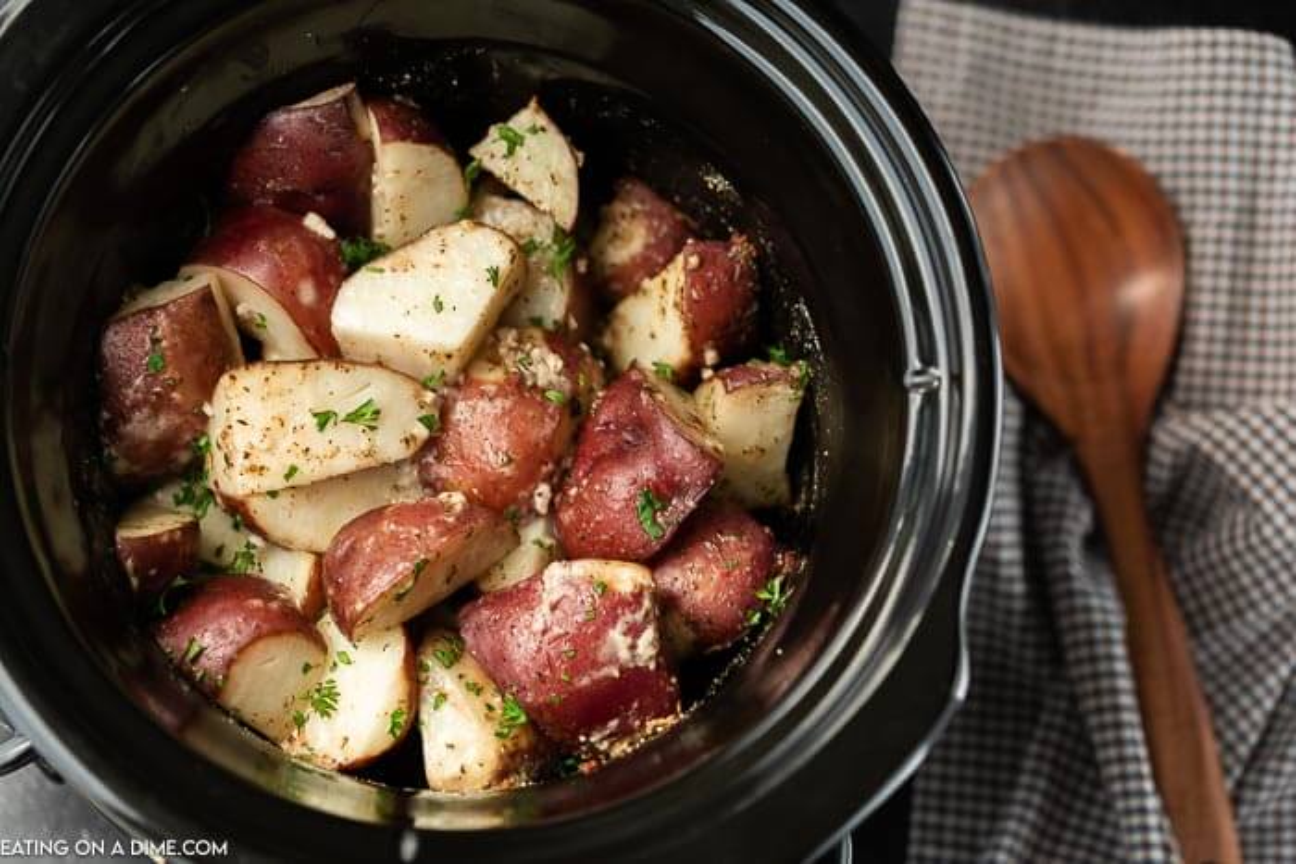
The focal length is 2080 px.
Say the depth of the halved red potato near (311, 422).
Along the camera's viewing axis, the halved red potato near (311, 422) is 480 mm out.
Is pixel (474, 41) more distant from the camera than 200 mm?
Yes
More than 200 mm between the camera and pixel (143, 128)?
Yes
For this image, is pixel (495, 252) less than 200 mm away from the camera?
No
How far from the camera would you say pixel (672, 124) is?
In camera coordinates, pixel (672, 124) has a depth of 503 mm.
Estimate, in the real 3D scene, the distance from the halved red potato near (311, 422) to pixel (672, 124).
A straight line from the halved red potato near (311, 422) to pixel (672, 124) would be 113 mm long.
If I drew a straight line from pixel (495, 252) to pixel (143, 128), how long would it be?
The segment joining pixel (495, 252) and pixel (143, 128) has a length of 85 mm.
